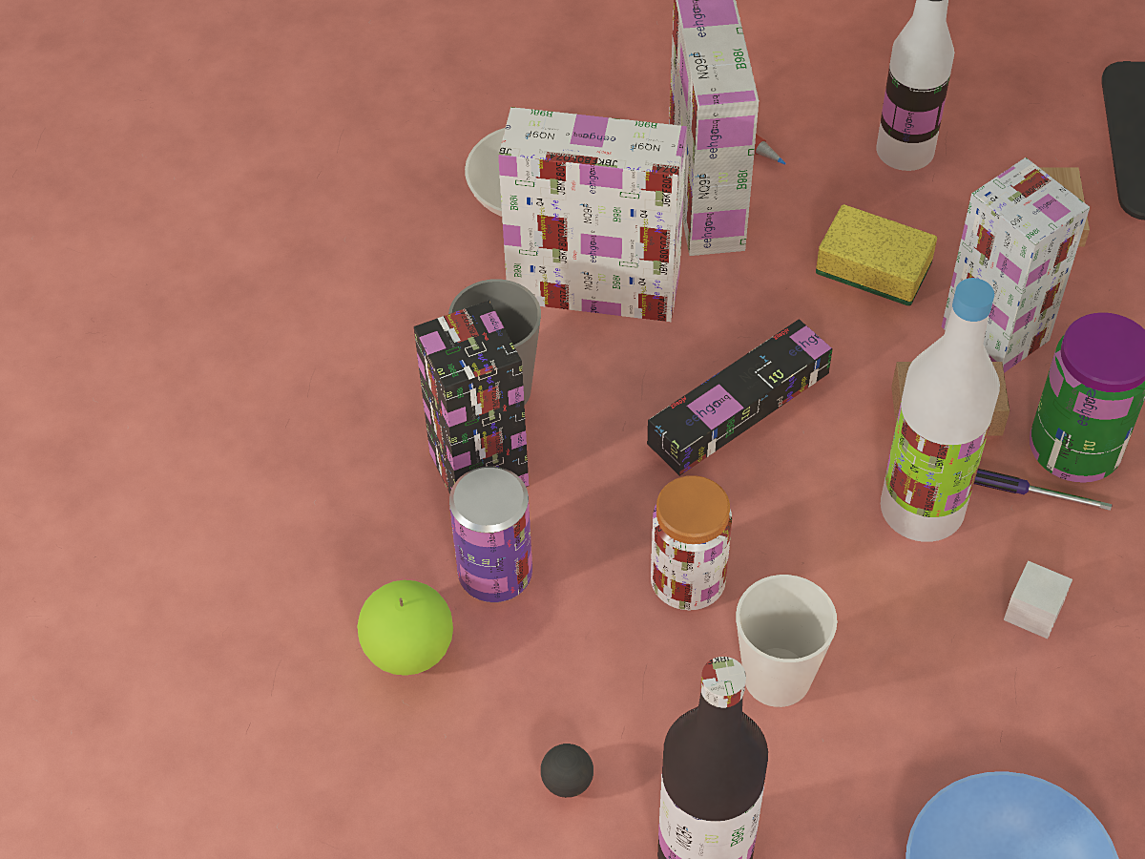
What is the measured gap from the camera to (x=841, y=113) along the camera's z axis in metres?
2.029

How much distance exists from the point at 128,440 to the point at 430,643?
1.278 feet

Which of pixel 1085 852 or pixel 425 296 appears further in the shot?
pixel 425 296

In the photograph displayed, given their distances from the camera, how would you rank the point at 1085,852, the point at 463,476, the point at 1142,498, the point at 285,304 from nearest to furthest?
the point at 1085,852, the point at 463,476, the point at 1142,498, the point at 285,304

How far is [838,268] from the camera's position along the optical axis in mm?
1880

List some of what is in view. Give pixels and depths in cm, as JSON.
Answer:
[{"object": "bottle", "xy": [943, 423], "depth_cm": 157.7}, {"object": "box", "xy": [593, 211], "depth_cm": 175.8}]

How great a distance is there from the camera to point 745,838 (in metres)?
1.457

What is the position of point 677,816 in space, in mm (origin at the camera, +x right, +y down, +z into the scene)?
(78, 285, 1428)

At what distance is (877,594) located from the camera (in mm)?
1691

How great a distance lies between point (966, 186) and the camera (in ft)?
6.452

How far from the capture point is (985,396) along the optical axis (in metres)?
1.567

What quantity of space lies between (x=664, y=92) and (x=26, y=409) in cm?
73.6

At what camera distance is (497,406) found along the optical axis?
1643 mm

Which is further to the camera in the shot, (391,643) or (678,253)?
(678,253)

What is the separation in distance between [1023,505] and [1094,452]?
3.15 inches

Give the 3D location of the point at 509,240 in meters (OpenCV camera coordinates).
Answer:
(-0.059, -0.177, 1.810)

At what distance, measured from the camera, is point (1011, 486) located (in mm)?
1740

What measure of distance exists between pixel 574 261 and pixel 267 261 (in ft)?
1.054
